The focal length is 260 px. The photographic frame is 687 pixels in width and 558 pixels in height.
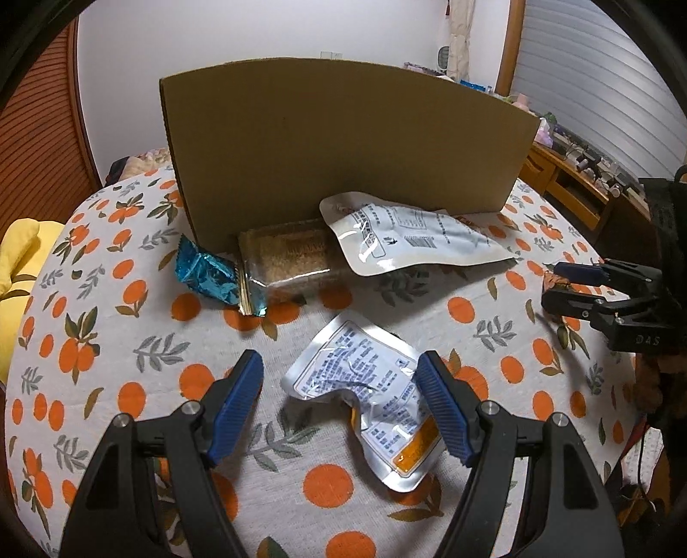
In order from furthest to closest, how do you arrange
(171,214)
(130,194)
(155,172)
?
(155,172) → (130,194) → (171,214)

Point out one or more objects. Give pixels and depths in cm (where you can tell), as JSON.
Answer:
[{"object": "brown cardboard box", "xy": [344, 137], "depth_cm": 13.6}, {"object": "crumpled silver pouch", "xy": [365, 395], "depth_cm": 9.9}, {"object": "table", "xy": [129, 343], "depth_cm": 11.6}, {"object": "big white pouch", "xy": [407, 236], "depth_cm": 14.4}, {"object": "blue foil packet", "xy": [206, 274], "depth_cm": 13.0}, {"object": "yellow cloth", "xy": [20, 268]}]

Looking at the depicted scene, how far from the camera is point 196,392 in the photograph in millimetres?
107

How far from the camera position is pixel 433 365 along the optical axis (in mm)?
101

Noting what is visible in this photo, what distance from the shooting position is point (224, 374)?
0.380 ft

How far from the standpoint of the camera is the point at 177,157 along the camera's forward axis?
0.355 ft

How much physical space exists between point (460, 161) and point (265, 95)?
153mm

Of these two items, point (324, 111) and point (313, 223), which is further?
point (313, 223)

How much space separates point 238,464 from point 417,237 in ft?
0.492

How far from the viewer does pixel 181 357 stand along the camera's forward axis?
0.385 ft

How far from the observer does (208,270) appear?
13.0cm

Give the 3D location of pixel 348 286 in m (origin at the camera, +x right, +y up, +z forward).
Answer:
(0.004, -0.001, 0.161)

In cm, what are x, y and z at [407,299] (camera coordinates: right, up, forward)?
(4.0, -0.9, 15.9)

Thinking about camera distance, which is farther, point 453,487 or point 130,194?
point 130,194

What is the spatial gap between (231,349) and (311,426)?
0.056m

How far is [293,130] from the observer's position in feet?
0.403

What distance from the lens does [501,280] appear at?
0.593 feet

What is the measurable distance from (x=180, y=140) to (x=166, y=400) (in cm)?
13.2
